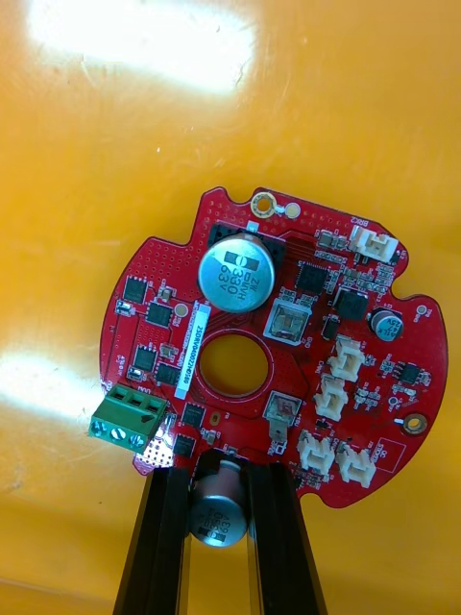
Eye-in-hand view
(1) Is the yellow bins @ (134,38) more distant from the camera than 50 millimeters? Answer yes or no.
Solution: yes
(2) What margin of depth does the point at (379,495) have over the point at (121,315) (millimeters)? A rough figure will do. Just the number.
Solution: 23
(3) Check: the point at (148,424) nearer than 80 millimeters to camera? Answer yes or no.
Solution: no
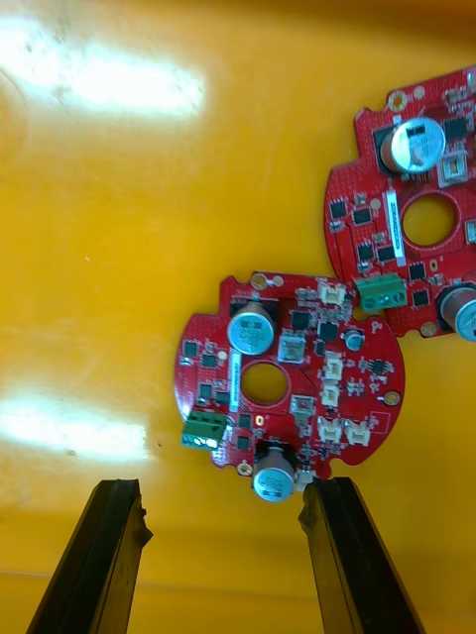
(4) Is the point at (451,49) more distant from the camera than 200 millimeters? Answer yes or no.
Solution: no
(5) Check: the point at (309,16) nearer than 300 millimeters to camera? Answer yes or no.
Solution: yes
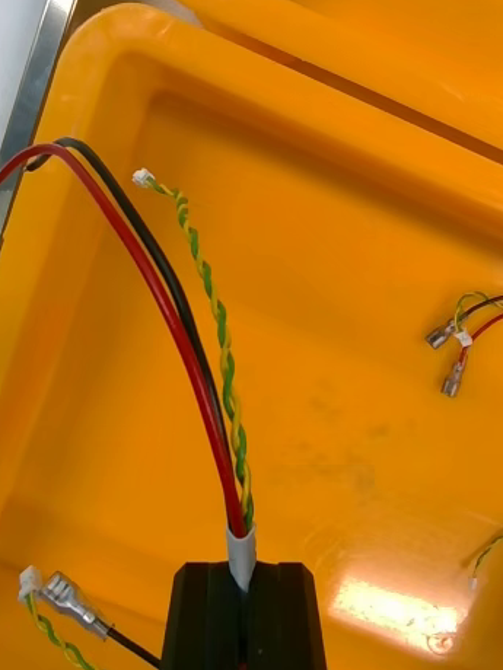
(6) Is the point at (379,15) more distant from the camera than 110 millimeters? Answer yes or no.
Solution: yes
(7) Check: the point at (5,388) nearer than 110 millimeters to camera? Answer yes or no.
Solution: no
